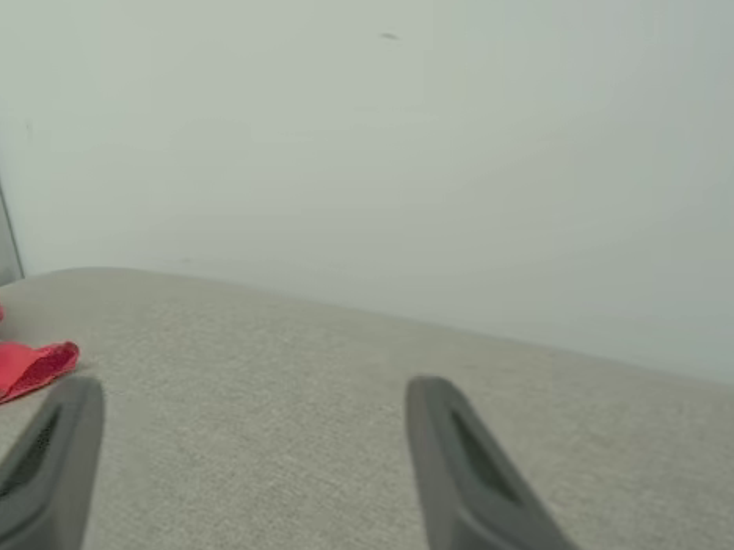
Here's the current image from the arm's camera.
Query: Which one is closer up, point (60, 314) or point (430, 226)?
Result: Point (60, 314).
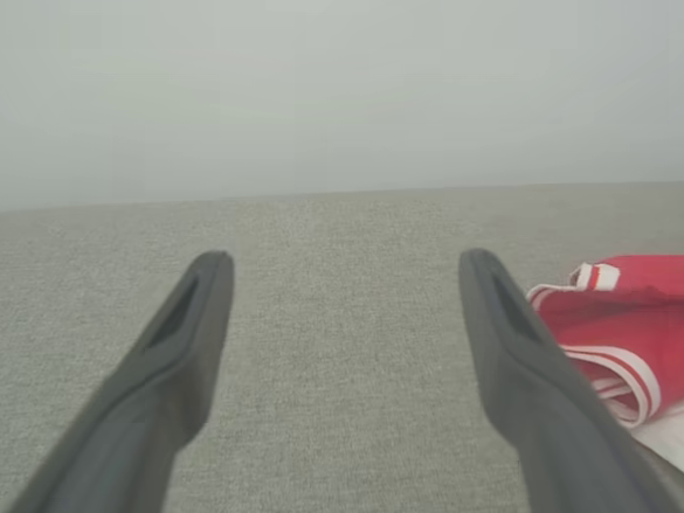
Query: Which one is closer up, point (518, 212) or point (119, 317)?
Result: Point (119, 317).
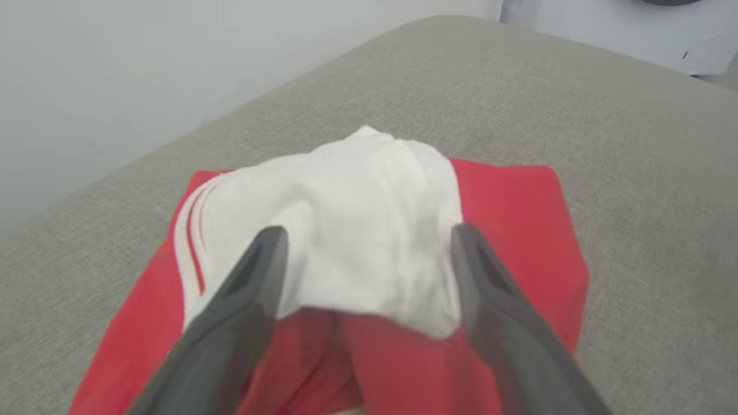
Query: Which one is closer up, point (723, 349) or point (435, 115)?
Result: Point (723, 349).
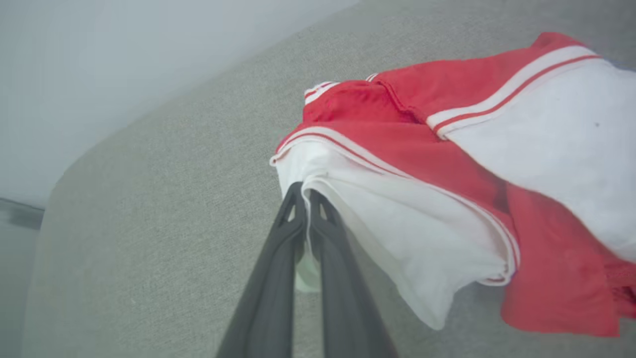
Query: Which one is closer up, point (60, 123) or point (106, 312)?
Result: Point (106, 312).
